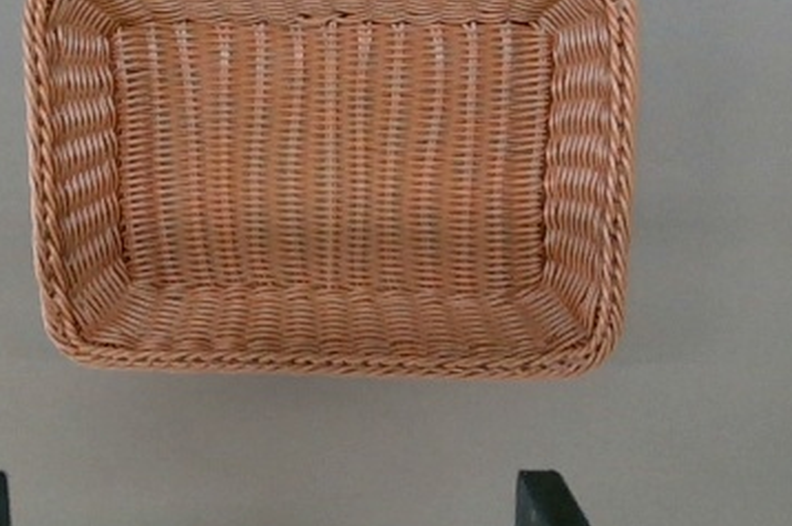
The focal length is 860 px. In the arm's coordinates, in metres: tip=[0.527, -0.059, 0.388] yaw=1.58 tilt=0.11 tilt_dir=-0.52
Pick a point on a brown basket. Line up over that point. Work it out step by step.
Brown basket: at (344, 162)
Where the gripper would land: (337, 150)
Offset right in the picture: about 0.004 m
Offset up in the picture: about -0.007 m
Picture right, in the arm's axes = (cos(yaw), sin(yaw)) = (cos(1.58), sin(1.58)) = (-0.009, 1.000)
Picture up, in the arm's axes = (-sin(yaw), cos(yaw)) = (-1.000, -0.009)
Move = offset right * picture right + offset up * picture up = 0.004 * (-0.009, 1.000) + (-0.007) * (-1.000, -0.009) = (0.007, 0.004) m
Target = tip + move = (0.527, -0.059) + (0.007, 0.004) = (0.534, -0.055) m
Distance to move = sqrt(0.007^2 + 0.004^2) = 0.008 m
Lined up before moving (within 0.02 m)? 0.008 < 0.02, so yes
